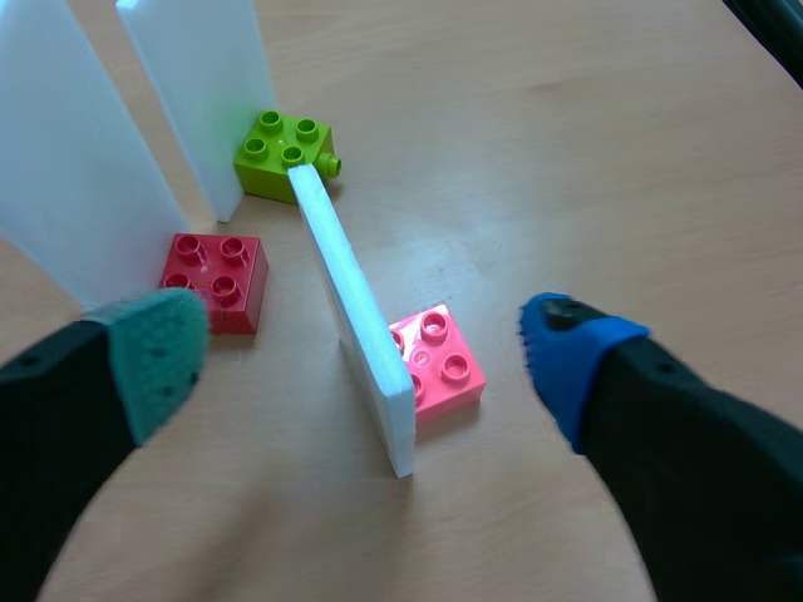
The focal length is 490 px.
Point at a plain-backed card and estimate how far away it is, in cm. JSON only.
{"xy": [201, 89], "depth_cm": 16.8}
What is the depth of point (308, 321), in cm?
19.2
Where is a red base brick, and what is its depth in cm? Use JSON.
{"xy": [213, 282], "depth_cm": 17.3}
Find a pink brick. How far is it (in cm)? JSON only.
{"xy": [441, 364], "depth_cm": 16.1}
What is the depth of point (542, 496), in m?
0.163
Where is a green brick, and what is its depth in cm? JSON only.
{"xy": [285, 153], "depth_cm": 20.3}
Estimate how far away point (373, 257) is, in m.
0.206
